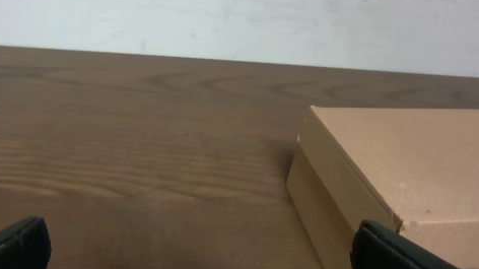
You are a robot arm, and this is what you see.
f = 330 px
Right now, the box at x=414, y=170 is 19.9 cm from the gripper tips.
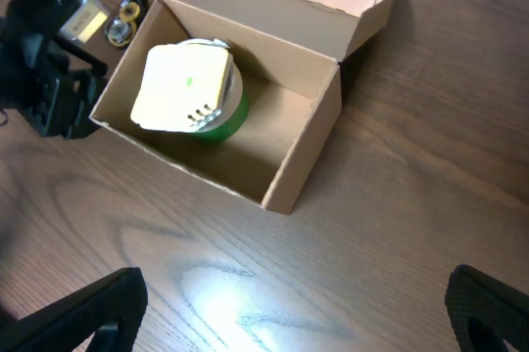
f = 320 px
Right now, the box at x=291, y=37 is 23.1 cm from the gripper tips.
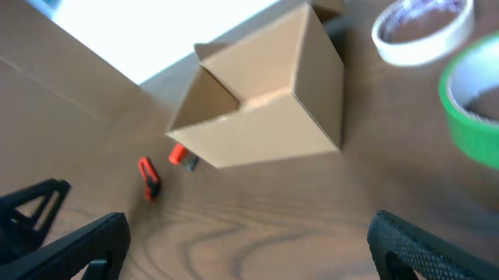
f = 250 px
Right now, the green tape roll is 22.1 cm from the gripper tips.
